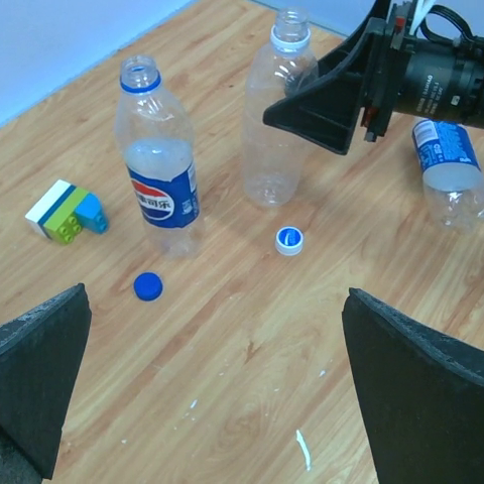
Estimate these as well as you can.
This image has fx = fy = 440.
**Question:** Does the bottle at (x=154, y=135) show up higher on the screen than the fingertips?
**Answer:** Yes.

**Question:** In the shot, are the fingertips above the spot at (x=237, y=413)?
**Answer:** Yes.

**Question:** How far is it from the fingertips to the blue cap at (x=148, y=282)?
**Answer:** 0.328 m.

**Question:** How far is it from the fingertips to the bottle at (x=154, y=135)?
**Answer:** 0.231 m.

